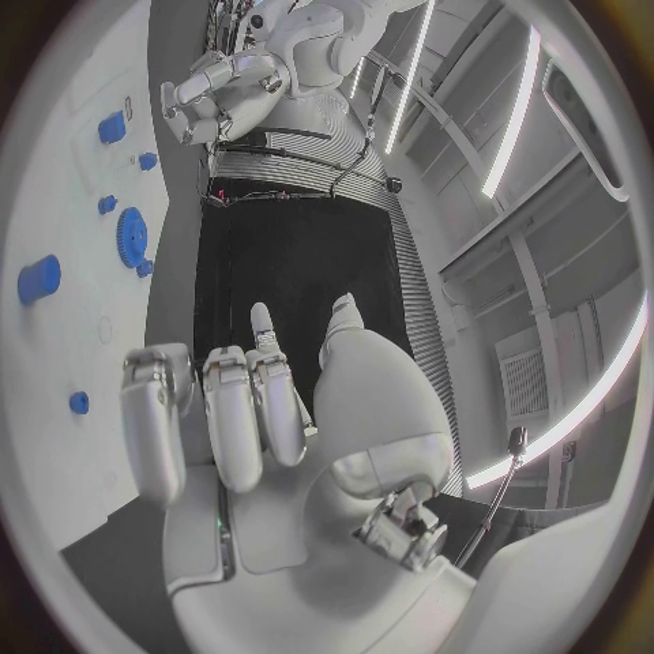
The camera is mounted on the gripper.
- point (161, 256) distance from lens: 25.0 centimetres
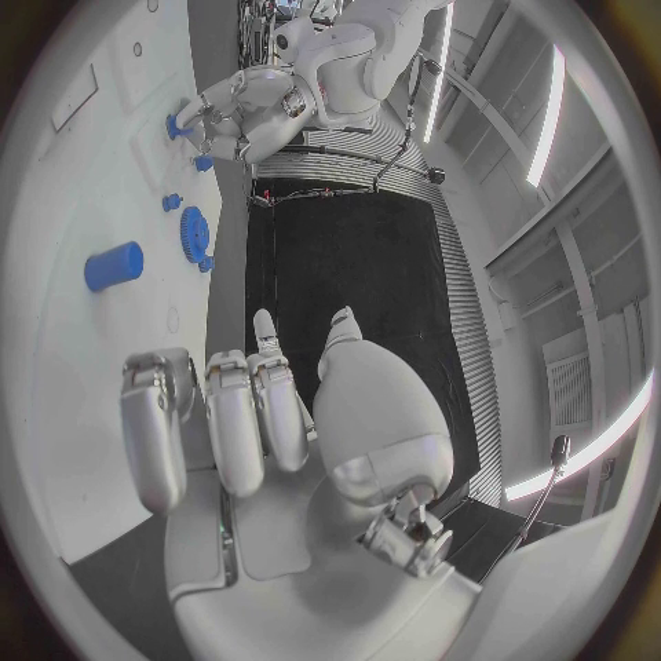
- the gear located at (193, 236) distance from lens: 18.6 centimetres
